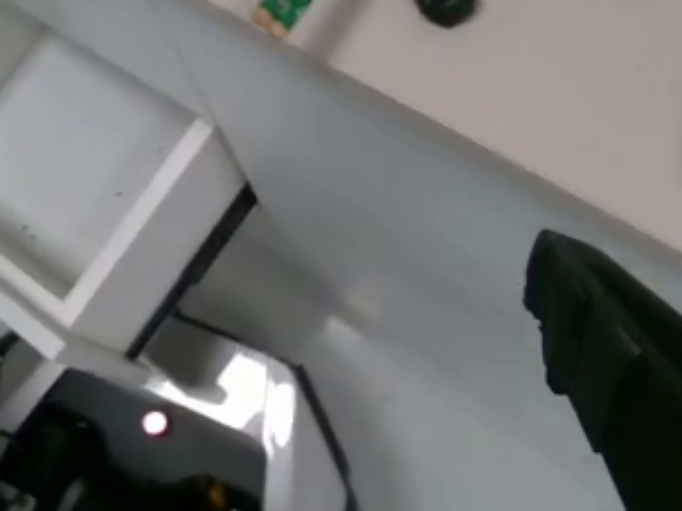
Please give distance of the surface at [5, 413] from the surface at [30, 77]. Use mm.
~395 mm

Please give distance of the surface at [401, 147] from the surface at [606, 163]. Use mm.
~92 mm

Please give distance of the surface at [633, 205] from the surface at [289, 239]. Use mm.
~555 mm

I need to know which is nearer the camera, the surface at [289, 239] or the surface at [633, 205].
the surface at [633, 205]

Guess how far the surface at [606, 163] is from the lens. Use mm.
~256 mm

